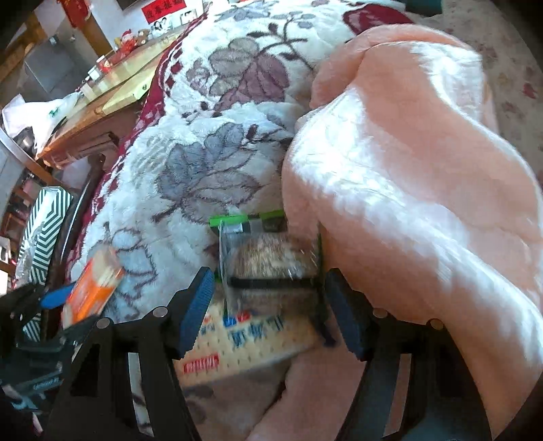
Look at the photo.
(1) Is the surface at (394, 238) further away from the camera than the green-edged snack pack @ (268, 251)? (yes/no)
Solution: No
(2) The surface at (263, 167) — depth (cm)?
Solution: 20.5 cm
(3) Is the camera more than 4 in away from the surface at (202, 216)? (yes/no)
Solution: Yes
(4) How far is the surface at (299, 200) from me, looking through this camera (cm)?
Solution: 11.6 cm
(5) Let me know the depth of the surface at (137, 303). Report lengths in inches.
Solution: 6.2 in
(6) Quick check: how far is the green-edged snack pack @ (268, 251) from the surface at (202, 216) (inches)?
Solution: 3.7 in
